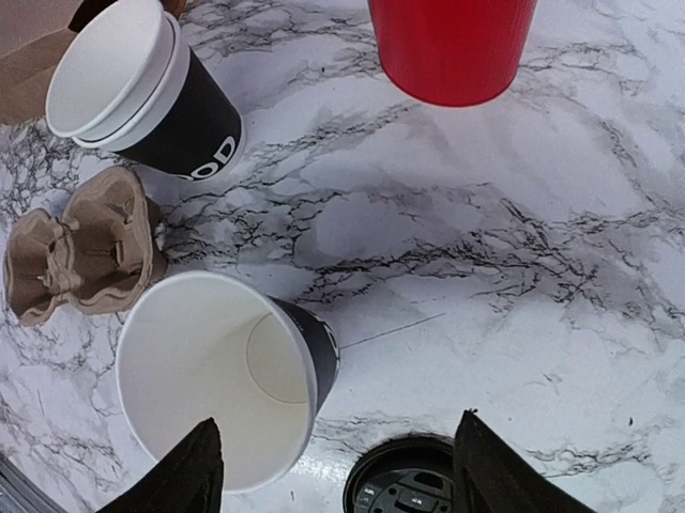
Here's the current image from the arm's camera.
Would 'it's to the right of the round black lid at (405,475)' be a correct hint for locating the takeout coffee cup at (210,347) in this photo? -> No.
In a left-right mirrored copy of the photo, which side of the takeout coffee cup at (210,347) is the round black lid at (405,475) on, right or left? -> Left.
